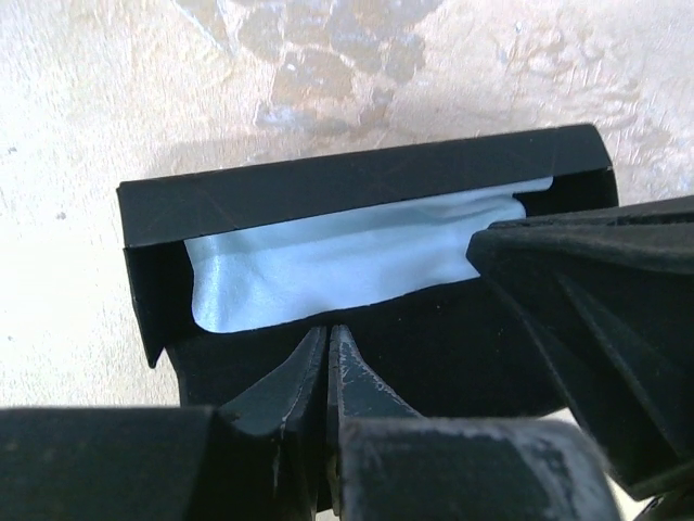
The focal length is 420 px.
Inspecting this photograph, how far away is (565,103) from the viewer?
17.9 cm

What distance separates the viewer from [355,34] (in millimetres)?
151

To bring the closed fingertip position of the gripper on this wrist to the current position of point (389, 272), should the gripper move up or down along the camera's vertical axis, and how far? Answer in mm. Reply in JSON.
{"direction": "up", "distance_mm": 22}

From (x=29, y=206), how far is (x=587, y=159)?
184mm

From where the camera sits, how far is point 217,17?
13.8 cm

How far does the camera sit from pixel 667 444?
8.8cm

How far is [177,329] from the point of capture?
0.451ft

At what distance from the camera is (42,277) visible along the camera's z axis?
131mm

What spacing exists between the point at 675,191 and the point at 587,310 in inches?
5.86

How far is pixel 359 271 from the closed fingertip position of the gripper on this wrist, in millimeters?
25

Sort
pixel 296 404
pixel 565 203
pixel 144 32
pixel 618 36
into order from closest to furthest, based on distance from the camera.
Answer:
pixel 296 404, pixel 144 32, pixel 565 203, pixel 618 36

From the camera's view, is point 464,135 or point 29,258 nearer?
point 29,258

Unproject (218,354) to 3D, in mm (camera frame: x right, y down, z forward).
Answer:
(-45, 30, 142)

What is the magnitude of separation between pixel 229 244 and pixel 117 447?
4.37 inches

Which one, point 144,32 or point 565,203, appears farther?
point 565,203

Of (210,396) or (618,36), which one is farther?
(618,36)

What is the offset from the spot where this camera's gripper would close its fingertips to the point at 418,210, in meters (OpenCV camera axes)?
(0.032, -0.044, 0.003)

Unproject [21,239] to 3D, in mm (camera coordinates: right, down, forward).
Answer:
(-102, -8, 128)

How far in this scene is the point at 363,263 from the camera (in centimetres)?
14.9

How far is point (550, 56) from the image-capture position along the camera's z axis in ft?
0.573

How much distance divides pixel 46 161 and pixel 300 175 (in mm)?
80

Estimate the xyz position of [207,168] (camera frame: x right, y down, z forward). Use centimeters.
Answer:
(-4.9, -3.2, 14.1)

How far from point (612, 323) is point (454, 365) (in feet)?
0.238

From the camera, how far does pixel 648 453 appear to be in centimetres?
9.3

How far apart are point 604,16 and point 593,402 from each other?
0.167m

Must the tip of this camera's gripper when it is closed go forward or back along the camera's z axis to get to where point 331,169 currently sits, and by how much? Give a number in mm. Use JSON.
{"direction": "back", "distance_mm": 24}

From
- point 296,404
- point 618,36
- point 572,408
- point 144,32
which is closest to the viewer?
point 296,404
